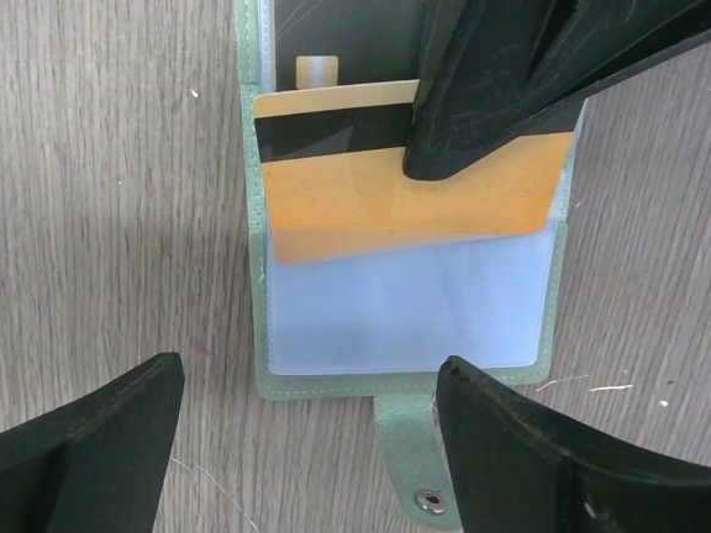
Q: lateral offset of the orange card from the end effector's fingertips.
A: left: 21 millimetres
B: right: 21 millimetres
B
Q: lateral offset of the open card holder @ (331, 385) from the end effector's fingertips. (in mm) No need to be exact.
right: 8 millimetres
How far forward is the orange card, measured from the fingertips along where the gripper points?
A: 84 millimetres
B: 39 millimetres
B
